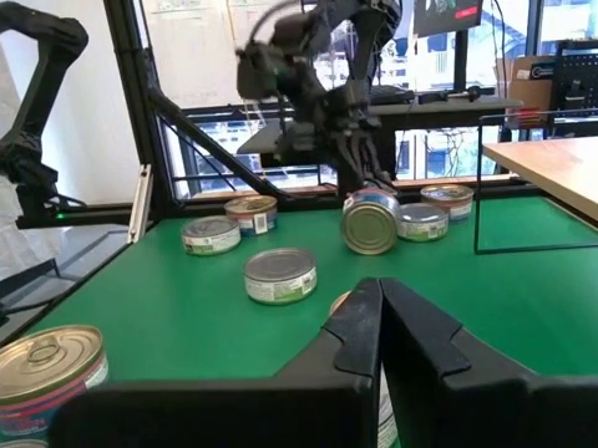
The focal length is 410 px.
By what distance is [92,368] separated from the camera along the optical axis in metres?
0.34

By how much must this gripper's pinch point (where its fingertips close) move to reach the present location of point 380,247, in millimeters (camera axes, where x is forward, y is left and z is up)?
(442, -90, -13)

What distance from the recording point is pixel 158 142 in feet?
2.50

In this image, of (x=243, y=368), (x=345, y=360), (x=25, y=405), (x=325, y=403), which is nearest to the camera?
(x=325, y=403)

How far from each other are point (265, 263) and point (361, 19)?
48.7cm

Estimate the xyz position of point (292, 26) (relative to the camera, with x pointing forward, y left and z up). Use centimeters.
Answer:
(57.3, 0.8, 27.7)

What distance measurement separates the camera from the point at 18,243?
3017 mm

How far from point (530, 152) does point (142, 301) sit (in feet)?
1.55

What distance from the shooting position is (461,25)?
1.45 m

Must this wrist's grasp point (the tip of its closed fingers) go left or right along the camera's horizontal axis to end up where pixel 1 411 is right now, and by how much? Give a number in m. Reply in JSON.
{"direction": "left", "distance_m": 0.230}

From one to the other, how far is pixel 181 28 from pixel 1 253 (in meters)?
1.98

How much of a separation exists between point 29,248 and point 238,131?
170.4cm

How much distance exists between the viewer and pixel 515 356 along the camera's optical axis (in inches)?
12.99

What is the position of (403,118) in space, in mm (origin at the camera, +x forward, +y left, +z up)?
(1115, -293, 295)

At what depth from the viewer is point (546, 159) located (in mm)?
374

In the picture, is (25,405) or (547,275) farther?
(547,275)

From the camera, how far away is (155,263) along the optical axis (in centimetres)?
60.8

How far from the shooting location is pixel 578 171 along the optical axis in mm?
327

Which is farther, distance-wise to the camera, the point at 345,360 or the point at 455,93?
the point at 455,93

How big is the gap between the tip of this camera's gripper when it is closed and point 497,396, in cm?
6.7

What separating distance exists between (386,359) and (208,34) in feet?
10.94

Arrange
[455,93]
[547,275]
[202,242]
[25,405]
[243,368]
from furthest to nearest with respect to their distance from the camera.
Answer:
1. [455,93]
2. [202,242]
3. [547,275]
4. [243,368]
5. [25,405]

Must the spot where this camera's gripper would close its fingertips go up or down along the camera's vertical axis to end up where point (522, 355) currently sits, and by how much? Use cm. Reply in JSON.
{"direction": "down", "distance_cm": 9.5}

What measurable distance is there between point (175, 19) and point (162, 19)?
0.314 ft

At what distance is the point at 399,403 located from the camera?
0.08 m

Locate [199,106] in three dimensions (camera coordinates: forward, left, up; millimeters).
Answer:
(3224, 749, 904)

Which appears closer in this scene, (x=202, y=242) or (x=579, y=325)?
(x=579, y=325)
